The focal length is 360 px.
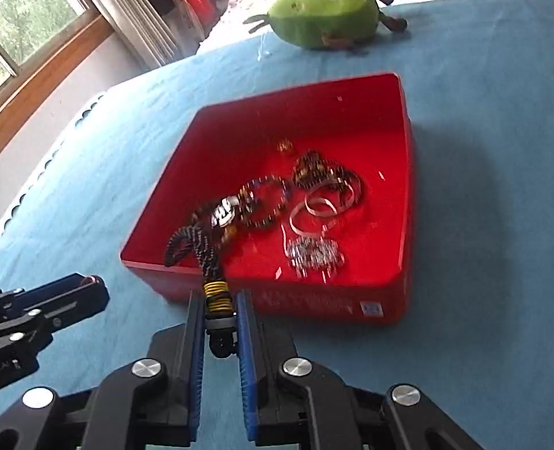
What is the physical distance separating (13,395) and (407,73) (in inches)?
26.08

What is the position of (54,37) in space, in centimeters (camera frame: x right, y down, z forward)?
(-114.4, -100.4, 141.0)

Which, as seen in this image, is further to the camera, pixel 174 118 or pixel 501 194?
pixel 174 118

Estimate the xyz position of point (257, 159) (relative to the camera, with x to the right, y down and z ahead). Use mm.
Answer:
(-23, -79, 421)

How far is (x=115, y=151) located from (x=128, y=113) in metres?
0.139

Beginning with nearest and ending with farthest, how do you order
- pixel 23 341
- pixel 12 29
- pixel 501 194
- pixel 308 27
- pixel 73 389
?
pixel 23 341 → pixel 501 194 → pixel 73 389 → pixel 308 27 → pixel 12 29

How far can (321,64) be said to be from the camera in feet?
1.618

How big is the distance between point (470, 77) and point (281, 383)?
43.2 cm

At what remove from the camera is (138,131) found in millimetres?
600

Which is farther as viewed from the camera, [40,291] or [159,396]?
[40,291]

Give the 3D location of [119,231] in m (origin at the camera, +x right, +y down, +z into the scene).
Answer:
(-0.208, 0.010, 0.438)

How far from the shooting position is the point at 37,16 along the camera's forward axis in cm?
130.8

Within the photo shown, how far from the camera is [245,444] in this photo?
231 millimetres

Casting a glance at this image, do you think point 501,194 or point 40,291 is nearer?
point 40,291

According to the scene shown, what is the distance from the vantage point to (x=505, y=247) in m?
0.246

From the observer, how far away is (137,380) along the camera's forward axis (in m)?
0.072

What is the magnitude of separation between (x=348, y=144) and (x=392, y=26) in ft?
0.854

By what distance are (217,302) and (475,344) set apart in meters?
0.202

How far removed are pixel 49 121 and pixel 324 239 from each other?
159.7cm

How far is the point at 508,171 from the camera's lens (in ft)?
0.919

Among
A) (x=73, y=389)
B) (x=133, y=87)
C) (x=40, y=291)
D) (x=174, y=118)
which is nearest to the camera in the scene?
(x=40, y=291)

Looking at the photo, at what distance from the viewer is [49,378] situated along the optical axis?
0.325m

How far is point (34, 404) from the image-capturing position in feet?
0.180
